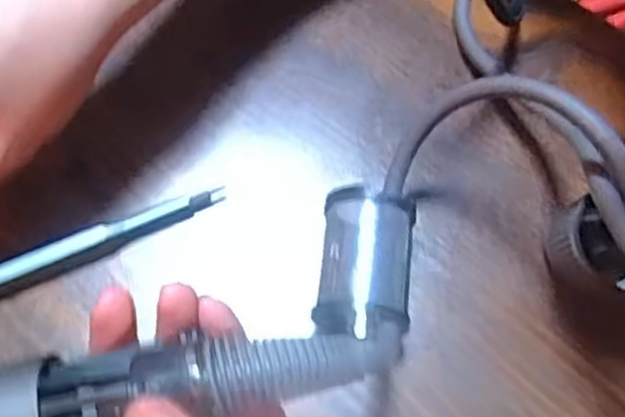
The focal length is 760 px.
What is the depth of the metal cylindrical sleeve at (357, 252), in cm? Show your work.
Endpoints: (371, 189), (357, 337)
True size ≈ 5.3 cm
Size in pixels = √((371 − 357)² + (337 − 189)²) = 149 px
Depth = focal length × true size ÷ size in pixels = 760 × 5.3 ÷ 149 = 27.0 cm
